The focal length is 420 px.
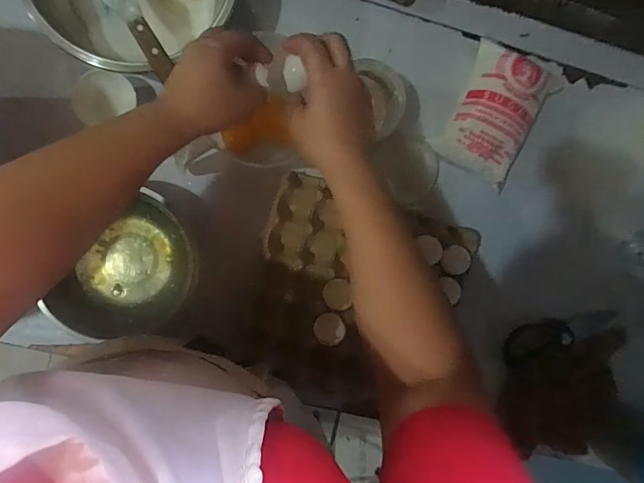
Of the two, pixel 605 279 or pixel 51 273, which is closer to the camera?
pixel 51 273

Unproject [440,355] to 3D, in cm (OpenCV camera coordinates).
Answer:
(10.3, 10.0, 38.3)

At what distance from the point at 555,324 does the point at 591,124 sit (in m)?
0.332

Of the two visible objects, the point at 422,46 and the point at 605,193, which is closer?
the point at 422,46

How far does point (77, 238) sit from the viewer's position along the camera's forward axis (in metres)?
0.320

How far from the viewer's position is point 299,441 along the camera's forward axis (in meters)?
0.272

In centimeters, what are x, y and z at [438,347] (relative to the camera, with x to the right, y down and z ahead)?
(10.2, 9.4, 38.7)

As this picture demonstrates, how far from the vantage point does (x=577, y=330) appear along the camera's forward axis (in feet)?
2.439

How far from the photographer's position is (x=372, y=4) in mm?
637

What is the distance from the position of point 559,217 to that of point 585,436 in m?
0.357

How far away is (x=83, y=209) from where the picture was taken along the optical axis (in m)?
0.320

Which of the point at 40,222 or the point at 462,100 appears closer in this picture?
the point at 40,222

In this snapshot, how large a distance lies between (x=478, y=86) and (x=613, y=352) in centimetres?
47.7

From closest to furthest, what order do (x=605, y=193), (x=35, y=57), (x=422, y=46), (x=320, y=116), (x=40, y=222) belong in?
(x=40, y=222) < (x=320, y=116) < (x=35, y=57) < (x=422, y=46) < (x=605, y=193)

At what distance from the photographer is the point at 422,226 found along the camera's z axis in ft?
2.096

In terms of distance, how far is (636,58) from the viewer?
2.214 ft

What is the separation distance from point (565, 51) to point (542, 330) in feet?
1.446

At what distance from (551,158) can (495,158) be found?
0.159 m

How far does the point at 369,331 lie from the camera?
398 mm

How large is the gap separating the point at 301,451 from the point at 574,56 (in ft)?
2.384

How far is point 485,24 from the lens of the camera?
674mm

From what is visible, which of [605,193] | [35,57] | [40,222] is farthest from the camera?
[605,193]

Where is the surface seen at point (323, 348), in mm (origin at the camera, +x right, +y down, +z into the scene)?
(0, 149, 593)
